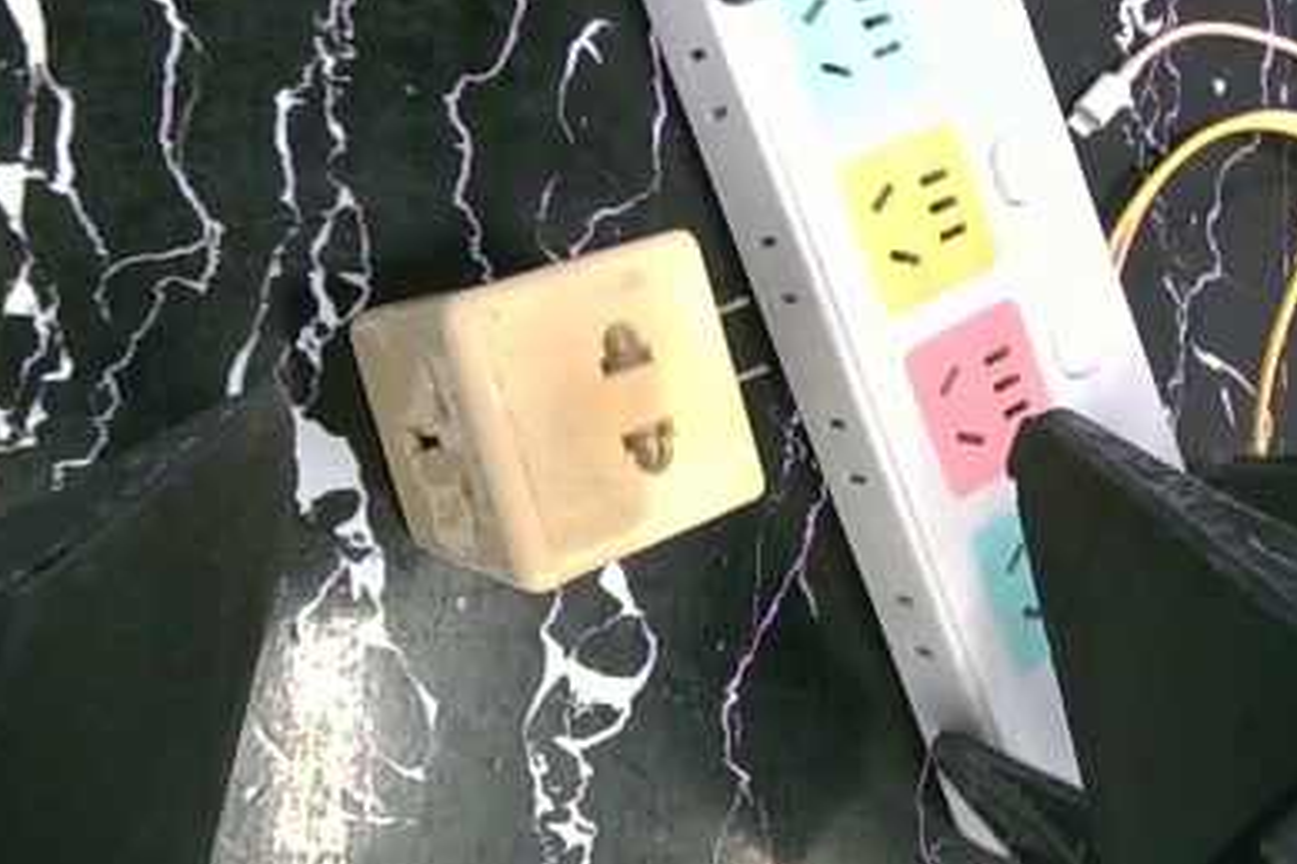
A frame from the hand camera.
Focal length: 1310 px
<question>To find the white power strip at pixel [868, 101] in the image after spotting the beige adapter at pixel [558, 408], should I look left or right?</question>
<answer>right</answer>
<question>Which way should a wrist camera swing, left or right, to re-center its view from the beige adapter to the white power strip?</question>
<answer>right</answer>
<question>If a printer prints this photo starting from its bottom edge, which of the beige adapter or the white power strip gets printed first?</question>
<answer>the beige adapter</answer>
